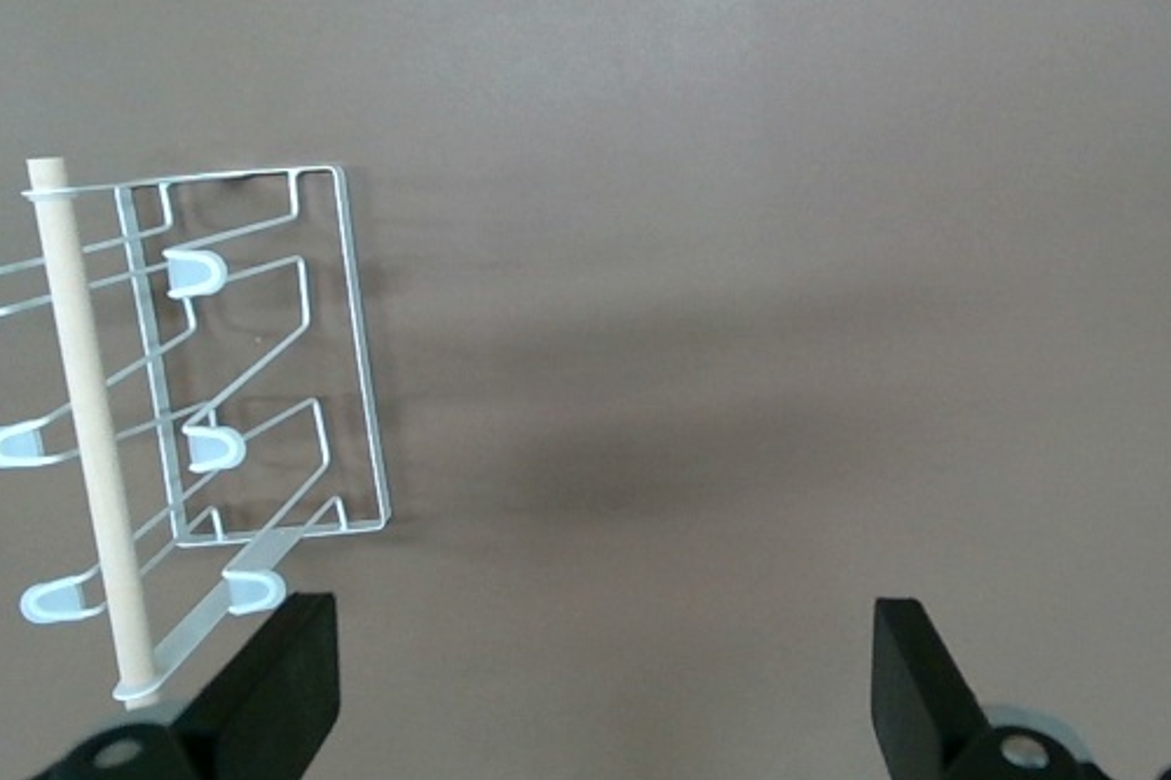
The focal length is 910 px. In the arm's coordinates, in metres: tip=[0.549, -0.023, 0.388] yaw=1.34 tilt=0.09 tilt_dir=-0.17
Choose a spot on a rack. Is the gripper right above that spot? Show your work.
Rack: at (263, 361)
Where the gripper would land: (647, 255)
Error right in the picture: about -0.233 m
Error up in the picture: about -0.058 m
Picture right, in the arm's axes = (cos(yaw), sin(yaw)) = (cos(1.34), sin(1.34)) = (0.229, 0.973)
Picture up, in the arm's axes = (-sin(yaw), cos(yaw)) = (-0.973, 0.229)
Move = error right * picture right + error up * picture up = -0.233 * (0.229, 0.973) + (-0.058) * (-0.973, 0.229) = (0.003, -0.240) m
Target = tip + move = (0.549, -0.023) + (0.003, -0.240) = (0.552, -0.263) m
Distance to move = sqrt(0.003^2 + (-0.240)^2) = 0.240 m
Lined up (within 0.02 m)? 0.240 >= 0.02, so no
